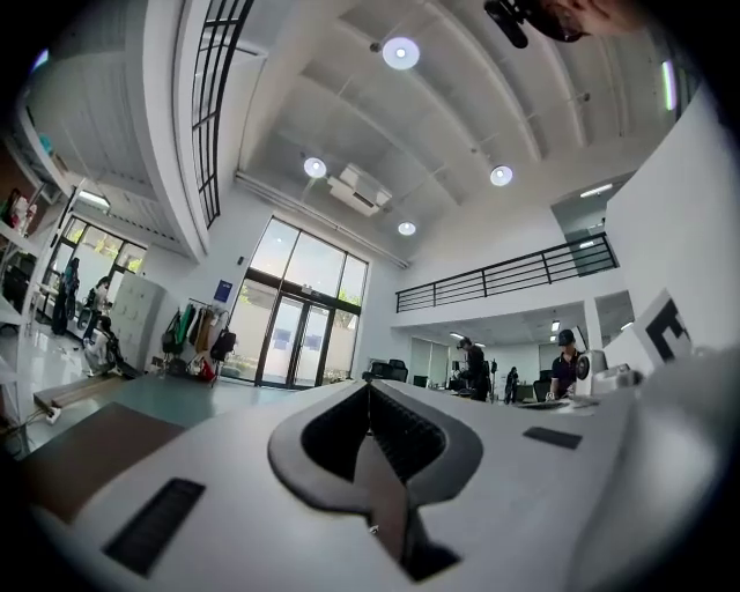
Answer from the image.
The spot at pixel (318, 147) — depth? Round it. 393 centimeters
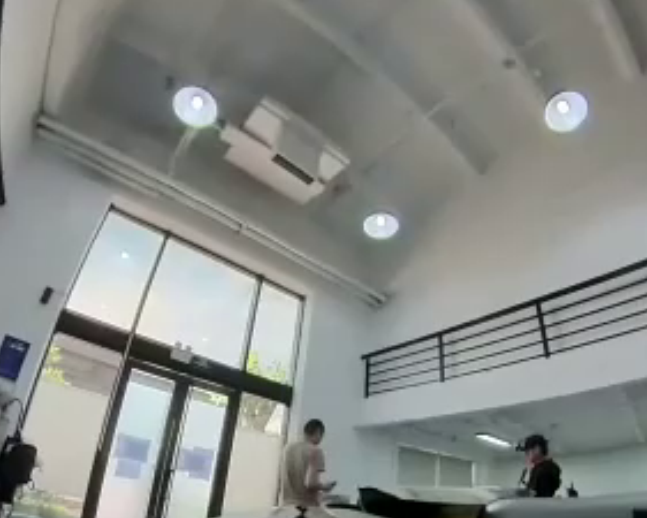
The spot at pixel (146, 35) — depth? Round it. 428 centimeters
